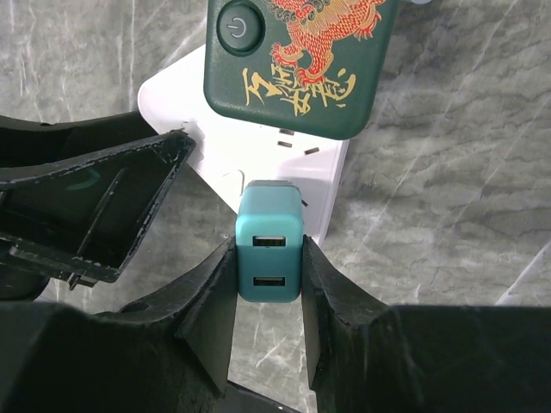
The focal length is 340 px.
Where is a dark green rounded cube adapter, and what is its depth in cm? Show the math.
Location: (294, 64)
Edges: (205, 61), (379, 70)
Apparent size = √((379 − 205)² + (70 − 61)²) = 174 px
Real size ≈ 5.5 cm
Distance = focal length × real size ÷ apparent size = 340 × 5.5 ÷ 174 = 10.7 cm
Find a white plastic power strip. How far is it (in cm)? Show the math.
Location: (238, 152)
Edges: (147, 80), (333, 204)
Apparent size = √((333 − 147)² + (204 − 80)²) = 224 px
Real size ≈ 12.0 cm
Distance = focal length × real size ÷ apparent size = 340 × 12.0 ÷ 224 = 18.2 cm
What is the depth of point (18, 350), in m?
0.032
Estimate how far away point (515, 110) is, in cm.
15.4
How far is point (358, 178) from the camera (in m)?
0.197
